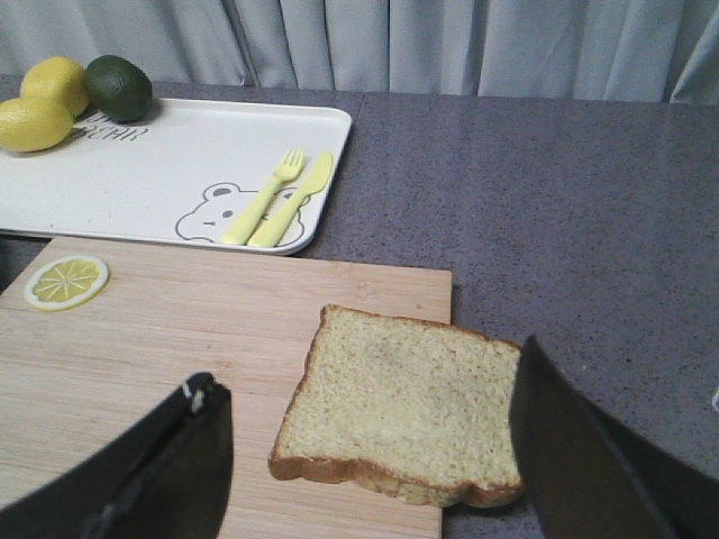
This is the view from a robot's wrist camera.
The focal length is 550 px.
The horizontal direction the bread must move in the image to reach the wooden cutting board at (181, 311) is left.
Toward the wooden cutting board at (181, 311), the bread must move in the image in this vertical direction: up.
